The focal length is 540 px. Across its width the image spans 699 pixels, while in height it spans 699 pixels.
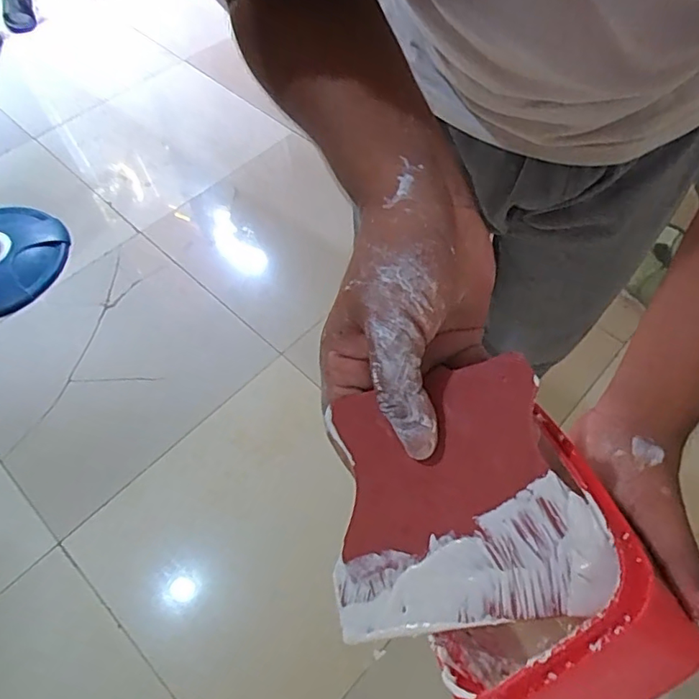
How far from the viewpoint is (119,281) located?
149.7cm

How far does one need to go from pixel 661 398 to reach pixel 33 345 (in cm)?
144.5

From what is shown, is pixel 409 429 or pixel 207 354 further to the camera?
pixel 207 354

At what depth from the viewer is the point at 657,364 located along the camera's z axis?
31.2cm

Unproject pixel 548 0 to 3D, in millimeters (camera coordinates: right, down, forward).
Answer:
(102, -179, 269)

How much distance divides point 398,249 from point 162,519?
1.086 m

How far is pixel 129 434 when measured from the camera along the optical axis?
1423 mm

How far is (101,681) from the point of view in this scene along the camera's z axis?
99.3 cm

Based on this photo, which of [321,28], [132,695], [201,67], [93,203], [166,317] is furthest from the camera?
[201,67]

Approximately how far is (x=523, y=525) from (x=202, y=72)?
2359mm

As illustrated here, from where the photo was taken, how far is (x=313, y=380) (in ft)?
4.392

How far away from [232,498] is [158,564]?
189 millimetres

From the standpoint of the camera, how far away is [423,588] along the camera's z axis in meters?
0.239

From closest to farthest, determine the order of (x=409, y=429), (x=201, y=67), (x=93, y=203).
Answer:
1. (x=409, y=429)
2. (x=93, y=203)
3. (x=201, y=67)

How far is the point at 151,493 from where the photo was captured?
3.822 feet

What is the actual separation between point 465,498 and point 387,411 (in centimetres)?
5.2

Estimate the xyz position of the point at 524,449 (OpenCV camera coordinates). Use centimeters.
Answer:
(7.4, 4.2, 22.6)

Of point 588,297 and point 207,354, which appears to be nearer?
point 588,297

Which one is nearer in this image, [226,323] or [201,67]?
[226,323]

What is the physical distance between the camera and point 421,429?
235 mm

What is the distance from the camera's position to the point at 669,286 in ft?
1.079

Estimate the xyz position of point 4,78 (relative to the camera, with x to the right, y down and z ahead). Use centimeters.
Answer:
(-130.5, -103.1, 208.1)

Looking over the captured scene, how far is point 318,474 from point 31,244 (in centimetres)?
102.6
